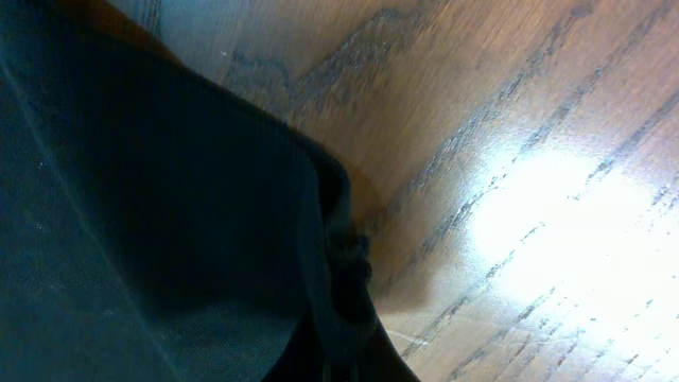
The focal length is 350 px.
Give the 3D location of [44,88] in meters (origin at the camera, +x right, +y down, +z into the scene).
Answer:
(-0.068, -0.024, 0.080)

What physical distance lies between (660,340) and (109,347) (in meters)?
0.16

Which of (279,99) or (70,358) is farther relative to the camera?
(70,358)

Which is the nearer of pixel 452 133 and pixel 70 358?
pixel 452 133

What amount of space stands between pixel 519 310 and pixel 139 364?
0.389ft

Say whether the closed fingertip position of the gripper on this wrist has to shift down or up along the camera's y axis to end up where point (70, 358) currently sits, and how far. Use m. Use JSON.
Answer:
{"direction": "down", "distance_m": 0.022}

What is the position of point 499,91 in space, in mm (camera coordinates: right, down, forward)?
(34, -21, 72)

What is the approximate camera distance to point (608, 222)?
79 mm

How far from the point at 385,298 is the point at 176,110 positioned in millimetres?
72

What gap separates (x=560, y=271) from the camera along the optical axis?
8.4 centimetres

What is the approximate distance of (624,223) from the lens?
78 mm

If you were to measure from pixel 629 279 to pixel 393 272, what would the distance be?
2.24 inches

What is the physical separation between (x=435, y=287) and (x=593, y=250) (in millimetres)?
38

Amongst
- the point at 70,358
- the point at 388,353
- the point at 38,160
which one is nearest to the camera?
the point at 388,353

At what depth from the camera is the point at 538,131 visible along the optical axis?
74 millimetres

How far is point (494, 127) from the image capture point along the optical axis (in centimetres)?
7.5

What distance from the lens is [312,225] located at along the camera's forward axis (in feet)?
0.28

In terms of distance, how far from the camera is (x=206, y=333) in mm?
103

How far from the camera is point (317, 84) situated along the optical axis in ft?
0.25

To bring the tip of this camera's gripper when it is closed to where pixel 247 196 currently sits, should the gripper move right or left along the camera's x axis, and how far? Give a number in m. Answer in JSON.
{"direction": "left", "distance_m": 0.022}

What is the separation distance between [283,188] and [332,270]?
0.02 meters

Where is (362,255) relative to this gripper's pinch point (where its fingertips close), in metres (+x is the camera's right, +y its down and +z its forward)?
(0.007, -0.018, -0.006)

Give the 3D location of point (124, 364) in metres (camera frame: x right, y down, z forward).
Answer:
(-0.071, 0.058, 0.114)

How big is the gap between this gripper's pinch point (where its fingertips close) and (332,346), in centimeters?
2.5

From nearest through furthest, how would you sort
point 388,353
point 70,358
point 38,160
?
point 388,353, point 38,160, point 70,358

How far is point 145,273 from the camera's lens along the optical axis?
0.322ft
